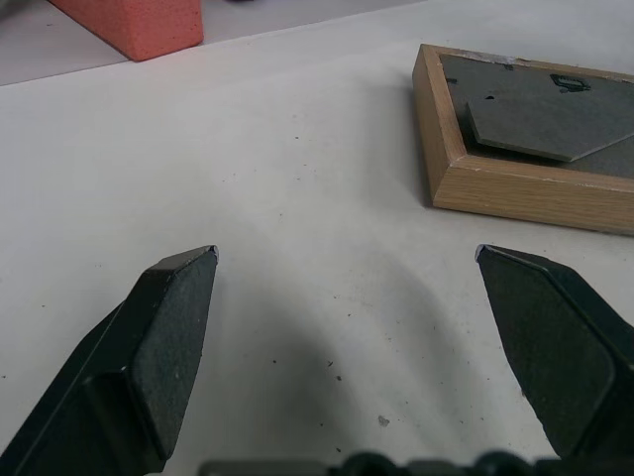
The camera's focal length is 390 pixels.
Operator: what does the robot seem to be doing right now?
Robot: it seems to be hovering over the table without holding anything, maybe about to reach for something.
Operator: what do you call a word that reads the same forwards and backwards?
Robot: it's called a palindrome.
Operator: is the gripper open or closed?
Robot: the gripper is wide open.
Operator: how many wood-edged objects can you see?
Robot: there is one, over on the right.
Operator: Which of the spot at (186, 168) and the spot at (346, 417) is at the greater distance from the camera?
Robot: The spot at (186, 168).
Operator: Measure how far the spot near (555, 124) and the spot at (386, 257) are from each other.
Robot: 3.7 inches.
